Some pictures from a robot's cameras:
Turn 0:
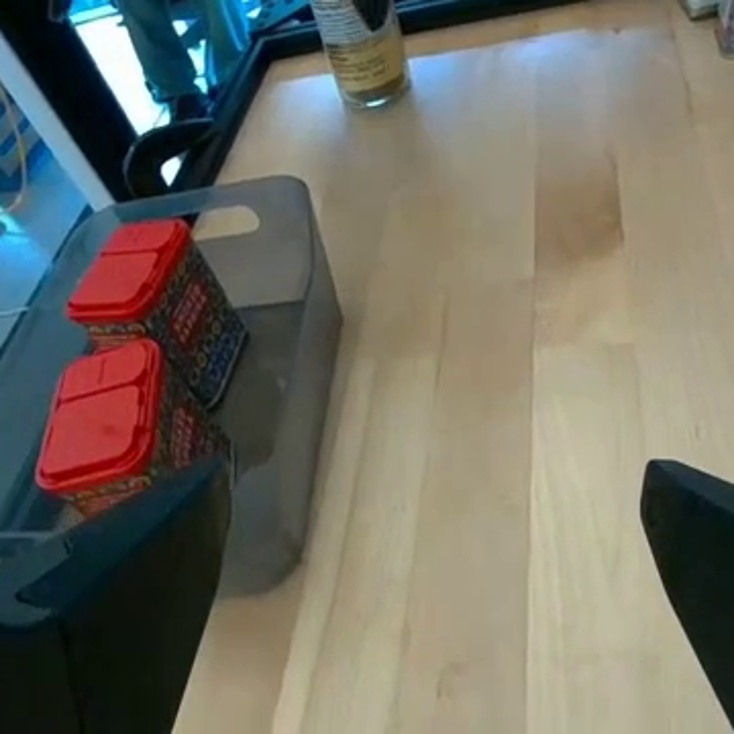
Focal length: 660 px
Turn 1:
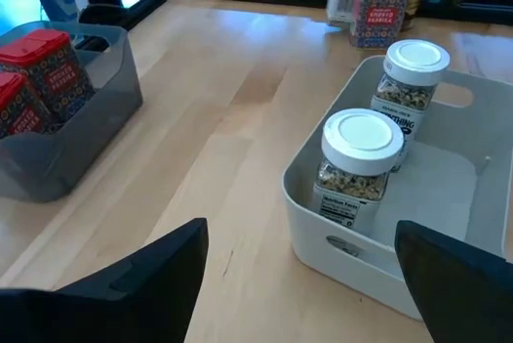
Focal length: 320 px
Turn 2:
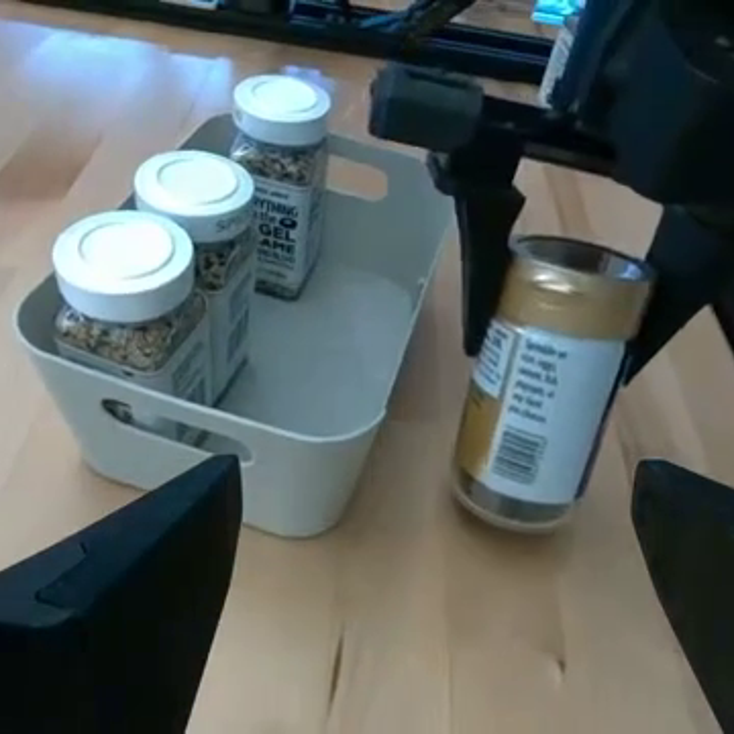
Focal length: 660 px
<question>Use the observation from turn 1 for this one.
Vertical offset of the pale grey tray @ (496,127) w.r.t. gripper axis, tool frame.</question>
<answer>Up by 0.5 cm</answer>
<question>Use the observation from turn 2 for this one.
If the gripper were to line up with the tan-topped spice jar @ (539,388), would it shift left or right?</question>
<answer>Right</answer>
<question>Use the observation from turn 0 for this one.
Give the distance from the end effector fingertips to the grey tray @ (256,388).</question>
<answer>26.5 cm</answer>
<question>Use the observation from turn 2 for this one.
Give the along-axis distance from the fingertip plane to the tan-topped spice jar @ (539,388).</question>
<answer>12.4 cm</answer>
